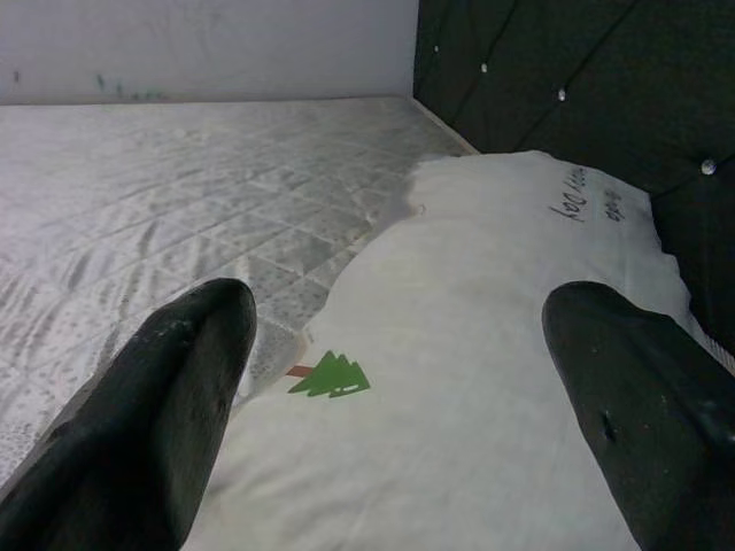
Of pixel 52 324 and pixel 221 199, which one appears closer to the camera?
pixel 52 324

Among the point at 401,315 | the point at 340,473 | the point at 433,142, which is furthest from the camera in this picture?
the point at 433,142

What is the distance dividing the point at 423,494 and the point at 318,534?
57mm

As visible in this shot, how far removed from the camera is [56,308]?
525 millimetres

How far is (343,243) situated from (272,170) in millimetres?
290

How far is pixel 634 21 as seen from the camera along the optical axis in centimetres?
57.5

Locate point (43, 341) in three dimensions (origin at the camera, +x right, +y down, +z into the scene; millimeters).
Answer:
(-340, 70, 481)

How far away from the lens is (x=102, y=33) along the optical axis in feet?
3.63

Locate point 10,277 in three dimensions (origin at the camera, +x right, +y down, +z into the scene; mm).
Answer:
(-442, 5, 570)

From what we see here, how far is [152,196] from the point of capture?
2.498 feet

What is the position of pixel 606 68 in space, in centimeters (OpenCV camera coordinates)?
(30.9, -27.2, 62.4)

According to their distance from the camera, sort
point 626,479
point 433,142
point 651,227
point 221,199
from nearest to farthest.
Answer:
point 626,479 → point 651,227 → point 221,199 → point 433,142

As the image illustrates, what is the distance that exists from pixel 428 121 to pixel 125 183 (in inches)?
27.02

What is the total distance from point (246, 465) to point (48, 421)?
0.25m

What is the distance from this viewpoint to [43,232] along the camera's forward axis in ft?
2.16

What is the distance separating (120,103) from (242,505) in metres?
1.21

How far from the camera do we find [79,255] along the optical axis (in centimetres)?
61.5

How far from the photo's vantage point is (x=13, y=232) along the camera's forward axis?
65.7 cm

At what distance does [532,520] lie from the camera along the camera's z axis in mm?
218

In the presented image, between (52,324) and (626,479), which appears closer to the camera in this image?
(626,479)

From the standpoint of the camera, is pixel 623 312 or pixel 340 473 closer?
pixel 623 312

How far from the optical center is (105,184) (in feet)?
2.60

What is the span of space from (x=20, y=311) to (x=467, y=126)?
0.85m
